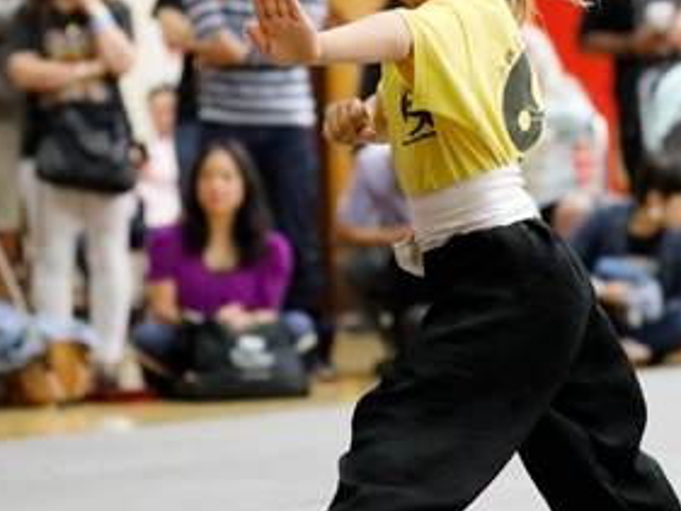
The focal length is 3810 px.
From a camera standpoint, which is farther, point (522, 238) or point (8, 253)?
point (8, 253)

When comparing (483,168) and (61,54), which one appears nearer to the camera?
(483,168)

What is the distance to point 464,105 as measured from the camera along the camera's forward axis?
4803 mm

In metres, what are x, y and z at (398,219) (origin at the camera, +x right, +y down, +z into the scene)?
(0.21, -0.13, 13.55)

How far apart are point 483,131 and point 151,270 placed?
7.87m

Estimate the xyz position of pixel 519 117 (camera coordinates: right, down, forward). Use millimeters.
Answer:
(235, -181, 4992)

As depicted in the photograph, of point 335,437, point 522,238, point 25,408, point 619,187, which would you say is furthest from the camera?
point 619,187

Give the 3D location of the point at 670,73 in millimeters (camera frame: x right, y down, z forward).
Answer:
(1238, -682, 14294)

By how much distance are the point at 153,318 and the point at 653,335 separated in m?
2.05

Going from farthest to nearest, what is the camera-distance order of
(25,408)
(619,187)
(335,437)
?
(619,187) → (25,408) → (335,437)

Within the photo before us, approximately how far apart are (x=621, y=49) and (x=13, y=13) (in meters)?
3.04

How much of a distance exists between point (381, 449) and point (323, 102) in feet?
50.1

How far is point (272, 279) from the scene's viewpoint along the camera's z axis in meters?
12.5

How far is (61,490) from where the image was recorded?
8.31 metres

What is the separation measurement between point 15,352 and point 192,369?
0.62 meters

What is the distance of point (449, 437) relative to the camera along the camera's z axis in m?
4.77

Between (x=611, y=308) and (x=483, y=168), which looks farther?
(x=611, y=308)

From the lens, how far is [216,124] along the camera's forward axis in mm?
12759

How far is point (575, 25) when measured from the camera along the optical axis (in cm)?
1767

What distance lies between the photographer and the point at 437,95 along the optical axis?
4.79 m

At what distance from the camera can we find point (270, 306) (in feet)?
41.1

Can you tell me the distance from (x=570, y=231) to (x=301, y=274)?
4.30 ft

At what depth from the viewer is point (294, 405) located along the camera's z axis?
465 inches
